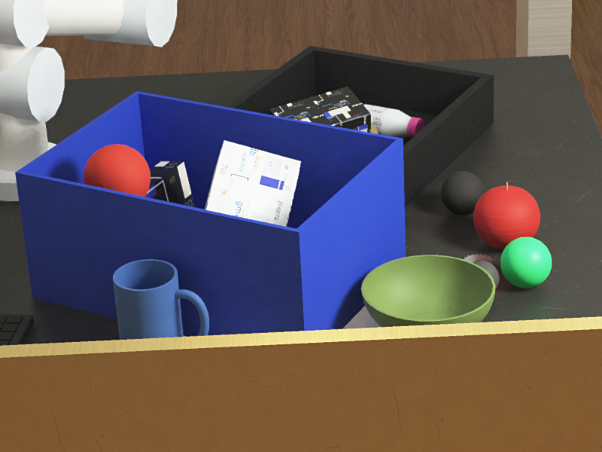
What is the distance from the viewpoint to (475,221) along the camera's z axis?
2.12m

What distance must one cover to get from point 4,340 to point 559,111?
0.94 meters

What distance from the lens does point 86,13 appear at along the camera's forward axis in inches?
90.51

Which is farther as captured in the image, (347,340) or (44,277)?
(44,277)

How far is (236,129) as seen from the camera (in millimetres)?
2139

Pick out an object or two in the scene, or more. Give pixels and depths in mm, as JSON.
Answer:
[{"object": "mug", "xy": [152, 301], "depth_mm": 1871}]

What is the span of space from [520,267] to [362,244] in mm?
191

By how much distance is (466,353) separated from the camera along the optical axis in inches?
57.75

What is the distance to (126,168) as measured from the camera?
200.1cm

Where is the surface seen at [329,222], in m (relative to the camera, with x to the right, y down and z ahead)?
(0.031, -0.004, 1.893)

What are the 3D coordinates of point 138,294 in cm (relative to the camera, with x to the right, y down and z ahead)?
(-17.8, 7.5, 186.5)

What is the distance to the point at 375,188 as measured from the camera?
6.517 ft

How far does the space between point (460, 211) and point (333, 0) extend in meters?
2.59

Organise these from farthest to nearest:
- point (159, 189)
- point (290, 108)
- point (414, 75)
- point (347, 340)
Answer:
point (414, 75)
point (290, 108)
point (159, 189)
point (347, 340)

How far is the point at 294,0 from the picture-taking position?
4730 millimetres

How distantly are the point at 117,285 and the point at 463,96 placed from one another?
69.8 centimetres

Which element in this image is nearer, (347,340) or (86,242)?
(347,340)

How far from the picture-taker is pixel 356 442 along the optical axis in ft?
4.95
